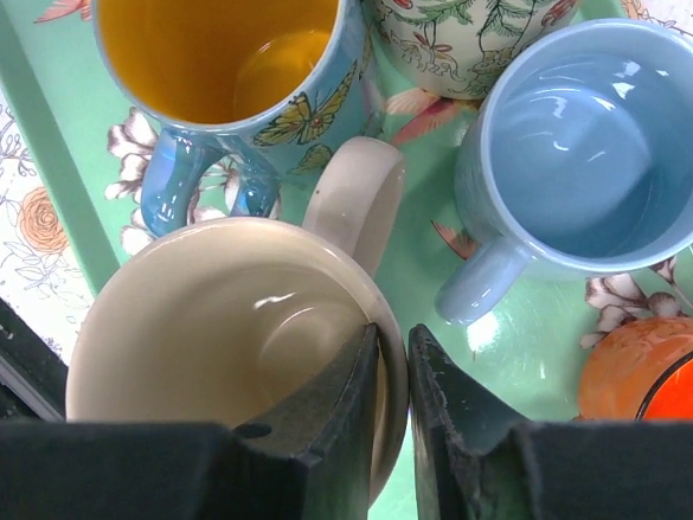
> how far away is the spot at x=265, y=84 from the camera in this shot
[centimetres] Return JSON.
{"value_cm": 27.4}
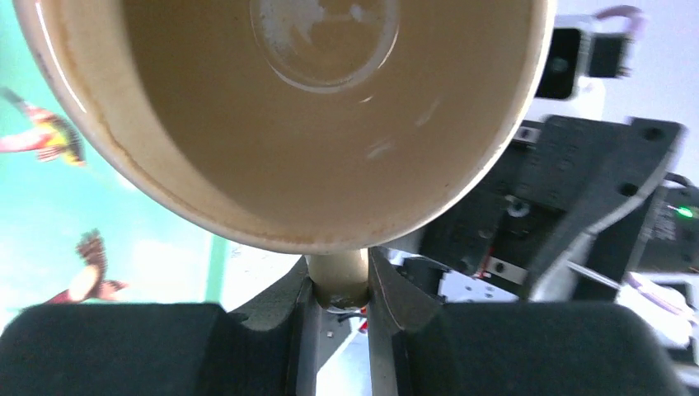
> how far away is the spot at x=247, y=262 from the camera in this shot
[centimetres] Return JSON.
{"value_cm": 39.3}
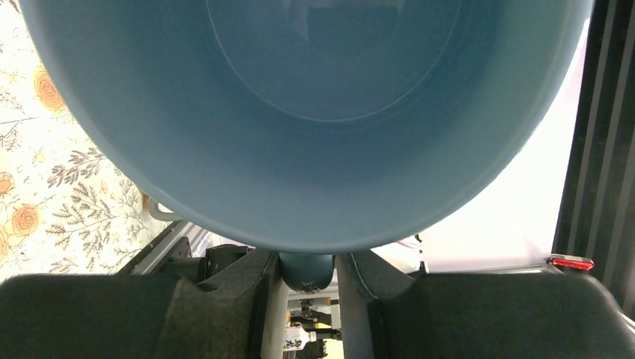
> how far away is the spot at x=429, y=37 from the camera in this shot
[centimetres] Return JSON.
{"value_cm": 11.4}
